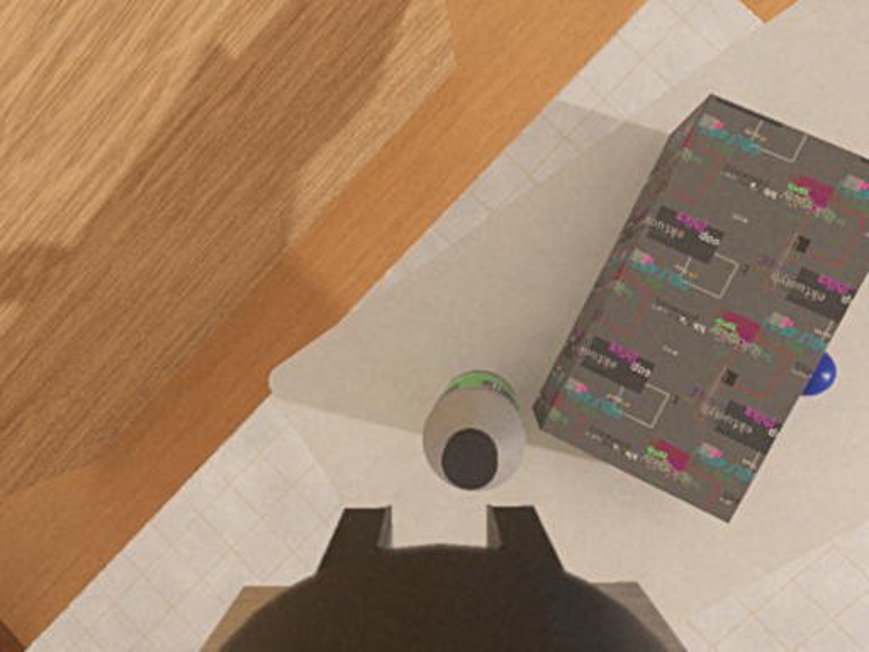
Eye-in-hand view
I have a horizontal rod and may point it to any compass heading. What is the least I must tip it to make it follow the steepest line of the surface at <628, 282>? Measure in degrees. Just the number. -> 1
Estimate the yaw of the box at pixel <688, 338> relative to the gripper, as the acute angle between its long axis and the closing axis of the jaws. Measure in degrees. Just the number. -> 64
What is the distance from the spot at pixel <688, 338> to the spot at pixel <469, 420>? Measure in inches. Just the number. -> 6
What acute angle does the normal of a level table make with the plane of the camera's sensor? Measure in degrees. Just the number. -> 83
